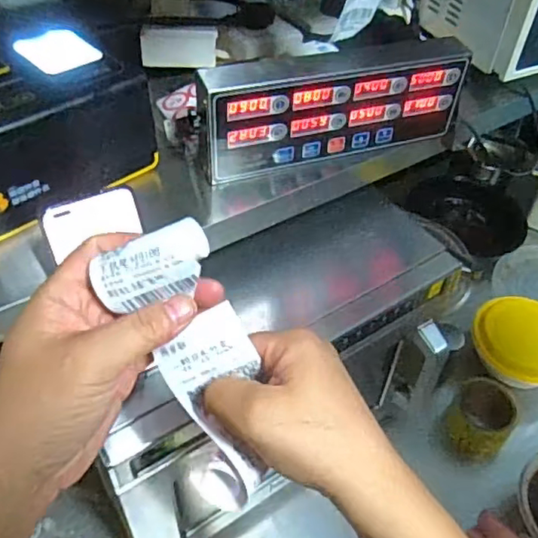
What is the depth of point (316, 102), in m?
0.596
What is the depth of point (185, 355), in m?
0.306
